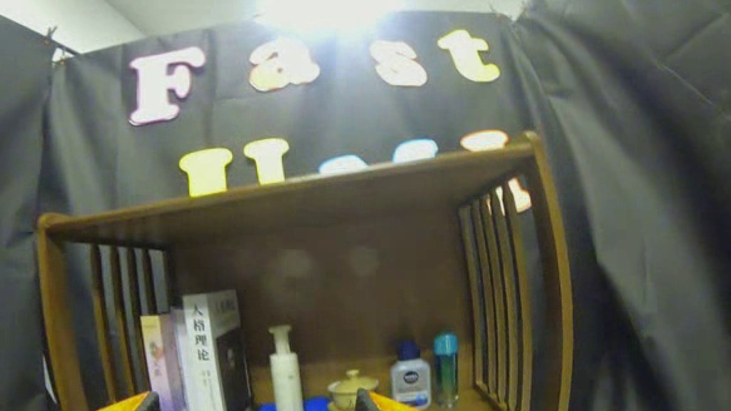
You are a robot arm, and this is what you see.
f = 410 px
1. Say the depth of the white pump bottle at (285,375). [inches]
About 22.2 inches from the camera.
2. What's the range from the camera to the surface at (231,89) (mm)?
About 1323 millimetres.
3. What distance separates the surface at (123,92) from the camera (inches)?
Approximately 49.3 inches.
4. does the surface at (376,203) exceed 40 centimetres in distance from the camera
Yes
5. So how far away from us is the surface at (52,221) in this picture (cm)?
The surface at (52,221) sits about 37.3 centimetres away.
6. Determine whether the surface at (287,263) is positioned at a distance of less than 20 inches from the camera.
No
